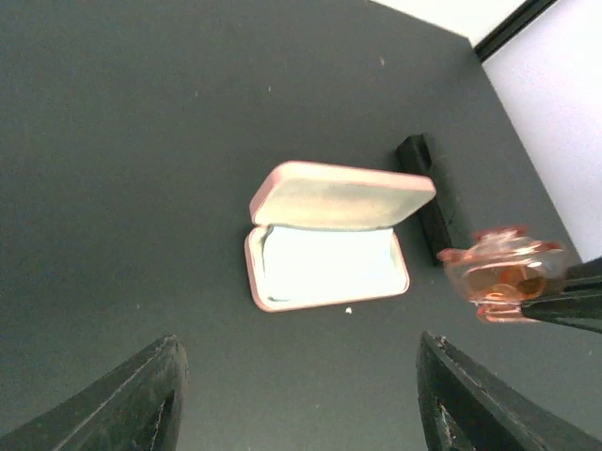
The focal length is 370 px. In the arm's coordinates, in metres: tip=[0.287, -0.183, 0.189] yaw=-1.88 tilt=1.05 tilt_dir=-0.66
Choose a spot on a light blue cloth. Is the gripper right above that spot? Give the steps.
Light blue cloth: pixel (324, 263)
Spot straight below the gripper: (159, 396)
Error right in the picture ≈ 0.123 m
Error up in the picture ≈ 0.117 m
Picture right, in the arm's axes = (cos(yaw), sin(yaw)) = (cos(-1.88), sin(-1.88)) = (-0.304, -0.953)
Picture up, in the arm's axes = (-sin(yaw), cos(yaw)) = (0.953, -0.304)
Move = error right * picture right + error up * picture up = 0.123 * (-0.304, -0.953) + 0.117 * (0.953, -0.304) = (0.074, -0.153) m
Goal = tip + move = (0.287, -0.183) + (0.074, -0.153) = (0.361, -0.336) m
Length of the move = sqrt(0.074^2 + (-0.153)^2) = 0.170 m
Lined up (within 0.02 m)? 0.170 >= 0.02, so no
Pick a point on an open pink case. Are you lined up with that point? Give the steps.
Open pink case: pixel (343, 195)
Spot straight below the gripper: (159, 396)
Error right in the picture ≈ 0.109 m
Error up in the picture ≈ 0.155 m
Picture right, in the arm's axes = (cos(yaw), sin(yaw)) = (cos(-1.88), sin(-1.88)) = (-0.304, -0.953)
Picture up, in the arm's axes = (-sin(yaw), cos(yaw)) = (0.953, -0.304)
Move = error right * picture right + error up * picture up = 0.109 * (-0.304, -0.953) + 0.155 * (0.953, -0.304) = (0.115, -0.151) m
Goal = tip + move = (0.287, -0.183) + (0.115, -0.151) = (0.402, -0.334) m
Length of the move = sqrt(0.115^2 + (-0.151)^2) = 0.190 m
Lined up (within 0.02 m)? 0.190 >= 0.02, so no
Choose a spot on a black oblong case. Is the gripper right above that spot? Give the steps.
Black oblong case: pixel (415, 158)
Spot straight below the gripper: (159, 396)
Error right in the picture ≈ 0.239 m
Error up in the picture ≈ 0.270 m
Picture right, in the arm's axes = (cos(yaw), sin(yaw)) = (cos(-1.88), sin(-1.88)) = (-0.304, -0.953)
Picture up, in the arm's axes = (-sin(yaw), cos(yaw)) = (0.953, -0.304)
Move = error right * picture right + error up * picture up = 0.239 * (-0.304, -0.953) + 0.270 * (0.953, -0.304) = (0.185, -0.310) m
Goal = tip + move = (0.287, -0.183) + (0.185, -0.310) = (0.472, -0.493) m
Length of the move = sqrt(0.185^2 + (-0.310)^2) = 0.361 m
Lined up (within 0.02 m)? 0.361 >= 0.02, so no
